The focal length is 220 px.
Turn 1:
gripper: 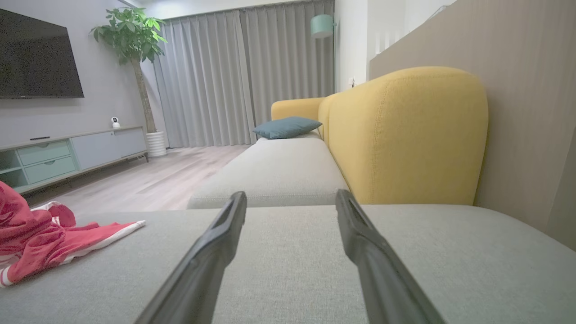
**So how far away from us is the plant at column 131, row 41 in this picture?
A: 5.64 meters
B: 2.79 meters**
B

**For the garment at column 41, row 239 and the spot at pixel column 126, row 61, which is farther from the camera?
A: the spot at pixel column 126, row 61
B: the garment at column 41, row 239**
A

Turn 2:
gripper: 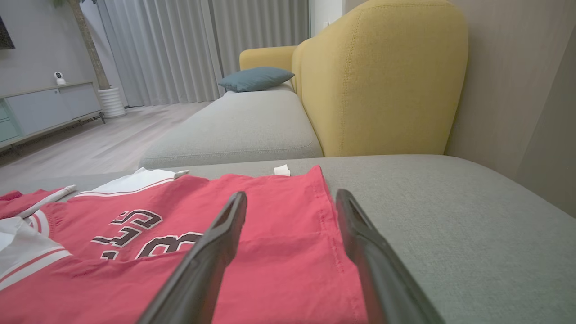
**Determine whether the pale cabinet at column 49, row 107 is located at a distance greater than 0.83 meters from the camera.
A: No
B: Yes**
B

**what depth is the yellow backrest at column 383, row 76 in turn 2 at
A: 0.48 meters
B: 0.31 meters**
A

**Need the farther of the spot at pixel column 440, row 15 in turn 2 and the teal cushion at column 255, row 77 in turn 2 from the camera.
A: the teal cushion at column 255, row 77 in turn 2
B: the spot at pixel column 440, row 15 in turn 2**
A

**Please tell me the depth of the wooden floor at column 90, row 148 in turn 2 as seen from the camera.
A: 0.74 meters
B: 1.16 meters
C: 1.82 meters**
C

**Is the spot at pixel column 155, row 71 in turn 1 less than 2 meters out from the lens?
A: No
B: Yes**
A

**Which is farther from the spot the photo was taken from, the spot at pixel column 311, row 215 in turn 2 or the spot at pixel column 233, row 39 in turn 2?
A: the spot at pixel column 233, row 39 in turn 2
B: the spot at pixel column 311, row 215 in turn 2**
A

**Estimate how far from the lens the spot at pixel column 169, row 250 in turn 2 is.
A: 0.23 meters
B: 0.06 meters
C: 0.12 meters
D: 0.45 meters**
A

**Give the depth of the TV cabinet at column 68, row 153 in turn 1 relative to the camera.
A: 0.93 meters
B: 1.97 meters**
B

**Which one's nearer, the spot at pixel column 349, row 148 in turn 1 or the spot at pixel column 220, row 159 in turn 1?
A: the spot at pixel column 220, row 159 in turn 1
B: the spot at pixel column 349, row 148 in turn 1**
B

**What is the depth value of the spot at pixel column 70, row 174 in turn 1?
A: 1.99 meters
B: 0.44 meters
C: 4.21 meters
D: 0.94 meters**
A

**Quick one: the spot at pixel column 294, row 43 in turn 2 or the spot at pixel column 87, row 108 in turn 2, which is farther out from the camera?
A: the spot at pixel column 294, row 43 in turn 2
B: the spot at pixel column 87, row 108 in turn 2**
A

